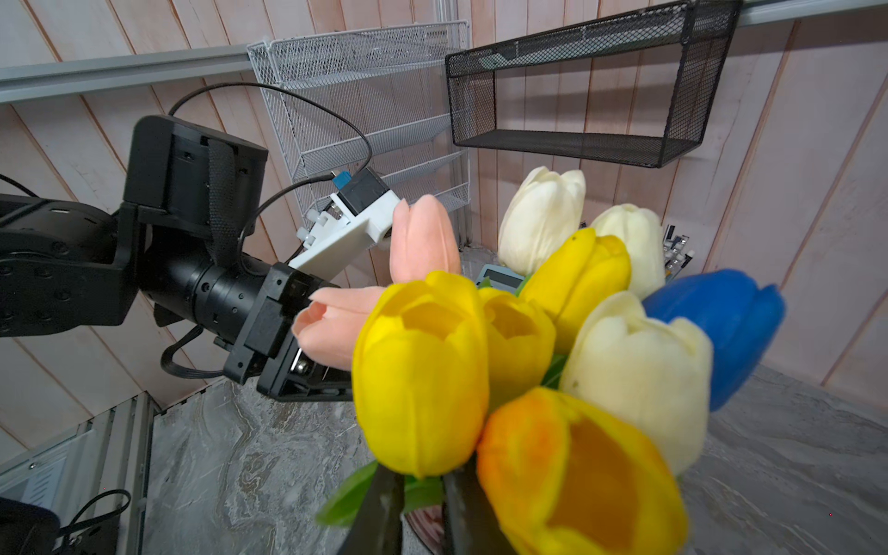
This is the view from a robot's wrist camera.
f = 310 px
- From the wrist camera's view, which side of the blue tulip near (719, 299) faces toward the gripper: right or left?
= left
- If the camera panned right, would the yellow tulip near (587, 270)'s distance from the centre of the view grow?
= no
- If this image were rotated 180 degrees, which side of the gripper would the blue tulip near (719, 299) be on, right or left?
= left
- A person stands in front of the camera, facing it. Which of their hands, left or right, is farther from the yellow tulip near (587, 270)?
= right
